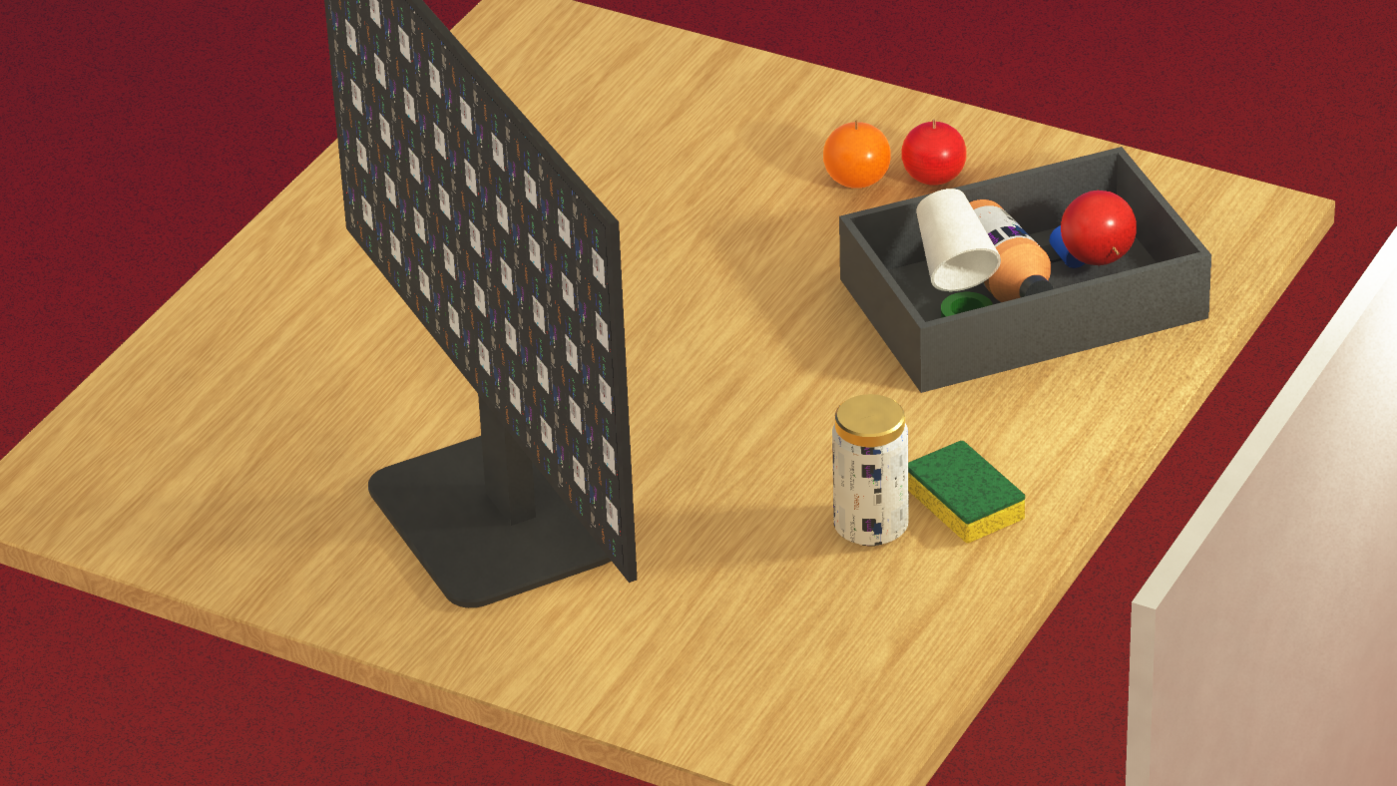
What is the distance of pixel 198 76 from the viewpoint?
6.088 metres

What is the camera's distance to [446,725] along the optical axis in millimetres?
5019

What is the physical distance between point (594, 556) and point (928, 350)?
0.398 m

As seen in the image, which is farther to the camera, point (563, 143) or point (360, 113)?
point (563, 143)

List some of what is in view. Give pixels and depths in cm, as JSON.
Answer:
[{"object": "sponge", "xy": [965, 491], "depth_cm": 410.9}, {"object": "jar", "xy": [870, 470], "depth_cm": 403.7}]

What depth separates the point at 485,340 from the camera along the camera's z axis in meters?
3.993

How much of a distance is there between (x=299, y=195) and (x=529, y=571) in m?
0.667

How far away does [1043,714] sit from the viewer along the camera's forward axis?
500.2 cm

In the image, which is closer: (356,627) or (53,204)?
(356,627)

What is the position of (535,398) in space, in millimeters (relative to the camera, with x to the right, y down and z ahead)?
(-141, 5, 3917)

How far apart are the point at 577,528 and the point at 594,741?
279 millimetres

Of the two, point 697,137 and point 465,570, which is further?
point 697,137

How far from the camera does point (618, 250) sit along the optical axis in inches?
143.20

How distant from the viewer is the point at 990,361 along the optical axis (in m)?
4.286

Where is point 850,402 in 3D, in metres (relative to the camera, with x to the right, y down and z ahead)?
(0.136, 0.008, 4.055)

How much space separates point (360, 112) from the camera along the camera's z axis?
4.121 metres

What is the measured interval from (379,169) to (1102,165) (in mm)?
763

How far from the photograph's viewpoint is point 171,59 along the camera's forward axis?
612.3 centimetres
